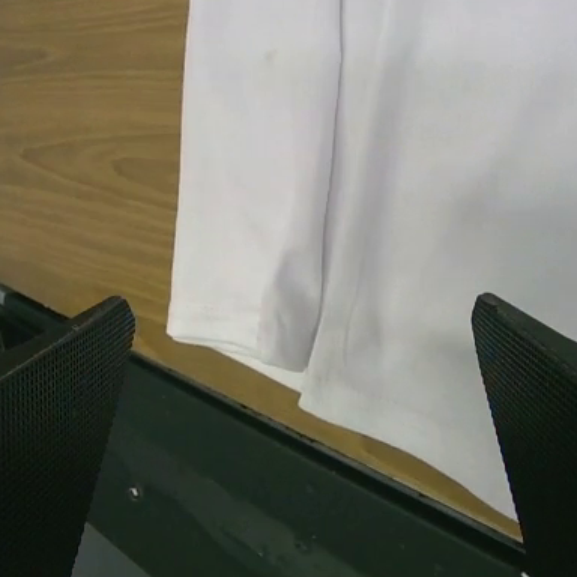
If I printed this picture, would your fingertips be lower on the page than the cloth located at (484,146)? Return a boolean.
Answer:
True.
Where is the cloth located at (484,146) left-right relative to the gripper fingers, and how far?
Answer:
For the cloth located at (484,146): 66 mm right.
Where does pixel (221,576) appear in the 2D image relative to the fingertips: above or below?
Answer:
In the 2D image, pixel (221,576) is below the fingertips.
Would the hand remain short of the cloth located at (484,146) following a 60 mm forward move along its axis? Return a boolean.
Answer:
True
